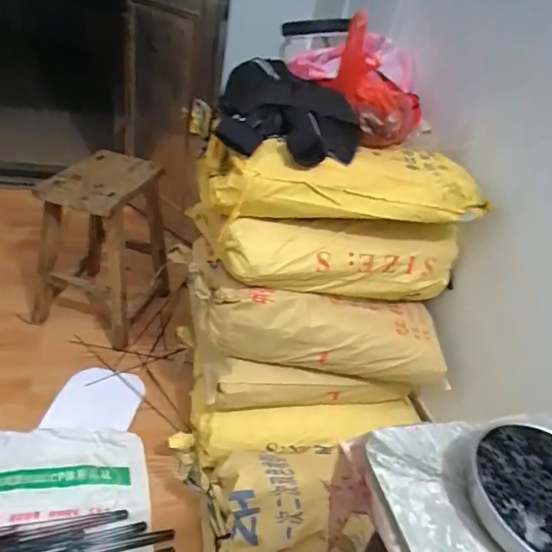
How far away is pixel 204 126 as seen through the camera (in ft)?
4.255

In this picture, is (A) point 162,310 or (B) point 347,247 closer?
(B) point 347,247

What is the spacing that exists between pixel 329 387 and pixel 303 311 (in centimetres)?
25.3

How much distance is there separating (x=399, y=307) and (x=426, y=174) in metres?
0.349

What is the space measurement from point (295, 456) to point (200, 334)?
1.301 ft

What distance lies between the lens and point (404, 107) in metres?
1.119

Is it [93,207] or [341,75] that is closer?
[341,75]

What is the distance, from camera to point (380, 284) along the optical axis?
3.919 feet

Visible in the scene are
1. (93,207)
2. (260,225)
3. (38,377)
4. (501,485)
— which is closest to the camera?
(501,485)

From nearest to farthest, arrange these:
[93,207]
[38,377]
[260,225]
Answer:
[260,225] < [93,207] < [38,377]

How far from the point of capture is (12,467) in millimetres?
1215

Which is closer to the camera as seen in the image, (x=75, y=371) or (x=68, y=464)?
(x=68, y=464)

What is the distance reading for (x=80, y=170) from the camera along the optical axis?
1516mm

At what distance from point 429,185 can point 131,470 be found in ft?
3.290

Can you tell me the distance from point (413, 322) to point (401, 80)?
0.947 metres

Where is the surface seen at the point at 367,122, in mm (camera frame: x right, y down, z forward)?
(210, -353, 1109)

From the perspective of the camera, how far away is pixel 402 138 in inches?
47.02

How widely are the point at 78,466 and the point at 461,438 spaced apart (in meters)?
1.062

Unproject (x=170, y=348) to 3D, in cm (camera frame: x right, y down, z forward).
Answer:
(-35.8, 24.7, 164.1)

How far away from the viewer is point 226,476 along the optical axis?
1.045m

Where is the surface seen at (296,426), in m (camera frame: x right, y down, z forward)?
(0.054, 0.399, 1.278)

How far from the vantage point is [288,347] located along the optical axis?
1.153 metres

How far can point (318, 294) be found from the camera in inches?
45.38
